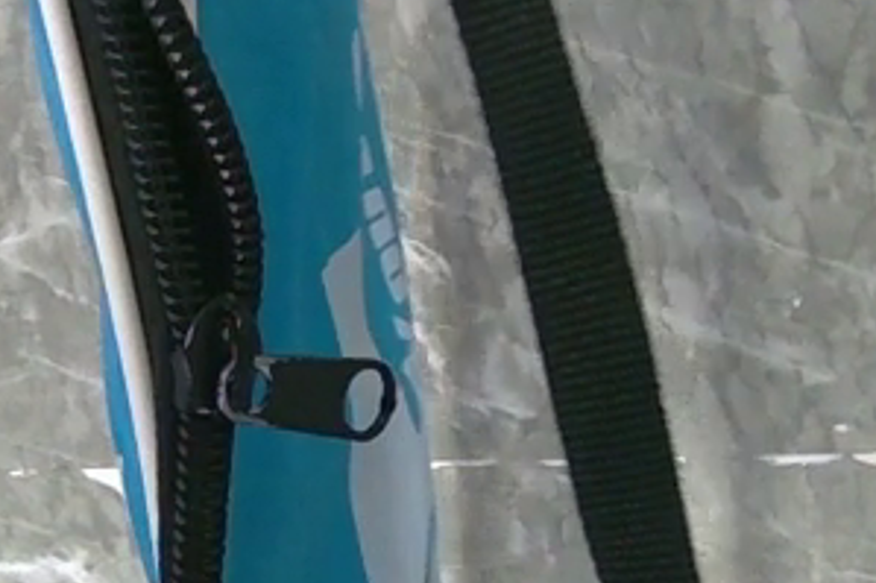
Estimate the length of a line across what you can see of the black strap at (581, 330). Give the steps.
Actual size ≈ 2.9 cm
Edge pixels: (539, 340), (641, 316)
Size in pixels = √((641 - 539)² + (340 - 316)²) = 105 px
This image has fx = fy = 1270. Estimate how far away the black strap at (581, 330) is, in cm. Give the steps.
Depth = focal length · actual size / size in pixels = 1270 · 2.9 / 105 = 35.1 cm
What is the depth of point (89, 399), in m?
0.429
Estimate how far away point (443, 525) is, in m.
0.392
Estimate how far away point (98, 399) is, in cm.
42.9
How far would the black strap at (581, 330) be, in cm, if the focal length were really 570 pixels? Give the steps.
Depth = focal length · actual size / size in pixels = 570 · 2.9 / 105 = 15.7 cm
